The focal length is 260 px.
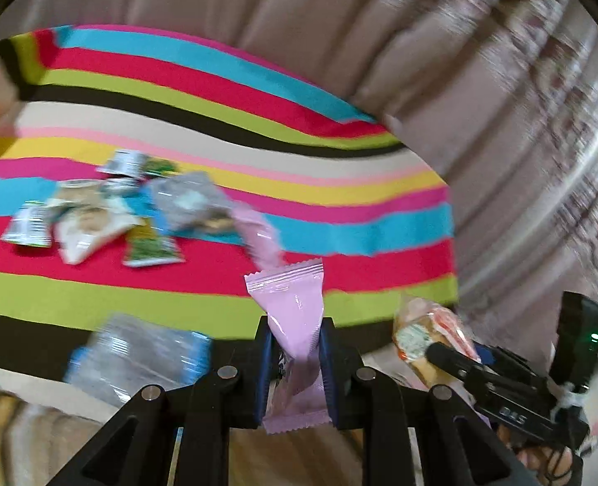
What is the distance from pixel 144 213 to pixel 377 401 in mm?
242

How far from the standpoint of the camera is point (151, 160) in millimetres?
272

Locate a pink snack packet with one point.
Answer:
[293,307]

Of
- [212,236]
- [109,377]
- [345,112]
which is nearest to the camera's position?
[109,377]

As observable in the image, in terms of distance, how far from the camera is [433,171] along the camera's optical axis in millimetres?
441

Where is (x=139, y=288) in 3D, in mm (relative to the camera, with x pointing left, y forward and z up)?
(133, 182, -36)

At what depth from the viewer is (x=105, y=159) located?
0.243 m

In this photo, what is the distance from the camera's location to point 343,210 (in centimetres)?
41.8

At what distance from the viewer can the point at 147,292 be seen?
18.4 centimetres

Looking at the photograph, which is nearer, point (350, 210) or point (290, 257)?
point (290, 257)

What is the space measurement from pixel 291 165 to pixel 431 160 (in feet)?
1.194

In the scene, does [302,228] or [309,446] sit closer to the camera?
[309,446]

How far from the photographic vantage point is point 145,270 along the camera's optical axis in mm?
195

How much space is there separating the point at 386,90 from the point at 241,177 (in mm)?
419

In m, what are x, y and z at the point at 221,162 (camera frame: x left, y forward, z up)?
(0.115, 0.359, 0.122)

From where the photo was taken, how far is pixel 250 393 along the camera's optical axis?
2.69 inches

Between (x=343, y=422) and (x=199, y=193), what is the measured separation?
23.9 centimetres

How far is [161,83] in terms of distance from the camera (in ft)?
1.120
